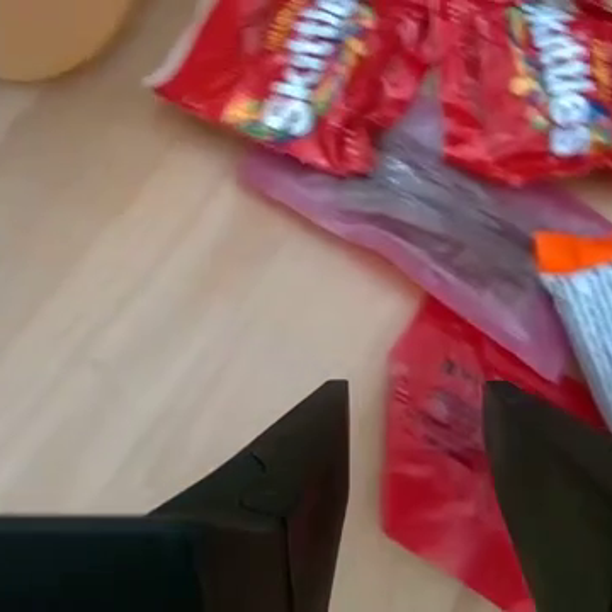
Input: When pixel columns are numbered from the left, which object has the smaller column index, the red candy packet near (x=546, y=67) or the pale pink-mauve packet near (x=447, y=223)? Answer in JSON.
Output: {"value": "the pale pink-mauve packet"}
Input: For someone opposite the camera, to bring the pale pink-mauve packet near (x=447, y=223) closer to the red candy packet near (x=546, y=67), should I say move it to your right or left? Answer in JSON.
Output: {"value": "left"}
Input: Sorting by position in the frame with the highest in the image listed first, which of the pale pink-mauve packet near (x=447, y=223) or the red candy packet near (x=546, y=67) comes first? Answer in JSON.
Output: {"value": "the red candy packet"}
